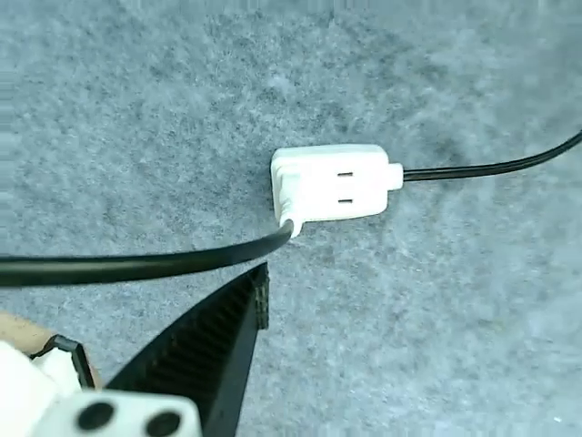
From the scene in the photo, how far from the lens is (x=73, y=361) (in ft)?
0.775

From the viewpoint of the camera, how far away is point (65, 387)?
0.234 metres

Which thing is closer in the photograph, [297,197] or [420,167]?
[297,197]

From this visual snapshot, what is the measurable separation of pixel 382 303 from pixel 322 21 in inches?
5.68

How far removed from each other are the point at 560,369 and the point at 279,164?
21.7cm

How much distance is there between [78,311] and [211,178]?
0.109m

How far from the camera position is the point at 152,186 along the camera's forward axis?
19.3 centimetres

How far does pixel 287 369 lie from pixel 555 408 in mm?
176

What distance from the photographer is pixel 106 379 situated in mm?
245

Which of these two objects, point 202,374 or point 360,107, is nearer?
point 202,374

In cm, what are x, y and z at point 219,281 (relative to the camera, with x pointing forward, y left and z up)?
(21.9, 3.8, -3.3)

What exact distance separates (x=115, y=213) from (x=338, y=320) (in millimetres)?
130

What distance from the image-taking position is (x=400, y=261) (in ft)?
0.700

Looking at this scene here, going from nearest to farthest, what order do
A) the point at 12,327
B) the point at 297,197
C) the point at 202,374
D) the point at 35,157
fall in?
the point at 202,374
the point at 297,197
the point at 35,157
the point at 12,327

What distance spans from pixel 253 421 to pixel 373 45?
0.745 ft

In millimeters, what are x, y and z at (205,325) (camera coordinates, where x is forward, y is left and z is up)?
(102, 21, -26)

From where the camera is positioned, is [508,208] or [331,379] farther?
[331,379]

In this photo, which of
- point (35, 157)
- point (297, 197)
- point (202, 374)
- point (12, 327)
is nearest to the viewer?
point (202, 374)

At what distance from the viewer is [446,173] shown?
19.0cm

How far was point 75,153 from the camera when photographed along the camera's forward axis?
18.6cm

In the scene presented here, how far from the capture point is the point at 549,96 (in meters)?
0.176

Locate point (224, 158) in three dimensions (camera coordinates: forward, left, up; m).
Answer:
(0.188, 0.031, 0.028)

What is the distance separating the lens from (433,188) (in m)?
0.195
